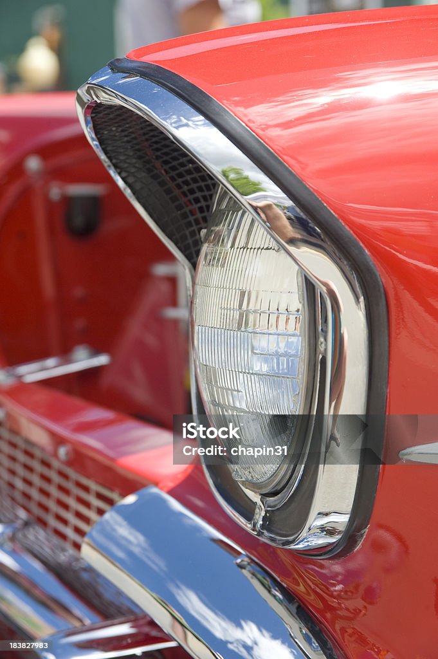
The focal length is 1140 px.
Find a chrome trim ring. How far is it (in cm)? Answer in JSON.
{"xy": [324, 275], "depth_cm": 56.6}
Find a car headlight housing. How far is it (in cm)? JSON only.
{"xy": [255, 306], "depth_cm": 63.5}
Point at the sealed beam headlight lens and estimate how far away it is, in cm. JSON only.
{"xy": [253, 343], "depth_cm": 63.5}
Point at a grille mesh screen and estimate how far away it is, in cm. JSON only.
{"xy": [157, 175], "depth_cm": 73.3}
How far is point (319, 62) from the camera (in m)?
0.615
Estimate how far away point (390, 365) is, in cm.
57.1
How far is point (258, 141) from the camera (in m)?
0.578
